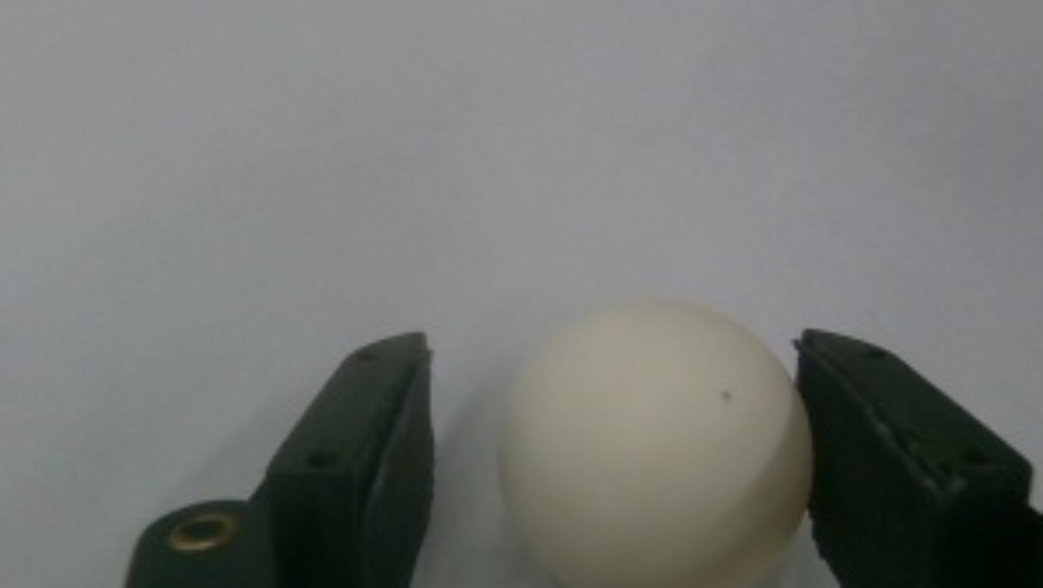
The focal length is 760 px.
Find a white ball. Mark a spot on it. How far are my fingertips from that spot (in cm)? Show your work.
Where the fingertips would meet: pixel (604, 394), depth: about 11.4 cm
White ball: pixel (656, 456), depth: about 8.5 cm
Ahead = object depth - fingertip depth = 8.5 - 11.4 = -2.9 cm
Right of the fingertips: about 0.3 cm
Down from the fingertips: about 0.5 cm
Straight-line distance = sqrt(ahead^2 + right^2 + down^2) = sqrt((-2.9)^2 + 0.3^2 + 0.5^2) = 3.0 cm
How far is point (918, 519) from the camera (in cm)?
6.9
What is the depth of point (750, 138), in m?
0.172
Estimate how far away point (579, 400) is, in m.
0.083
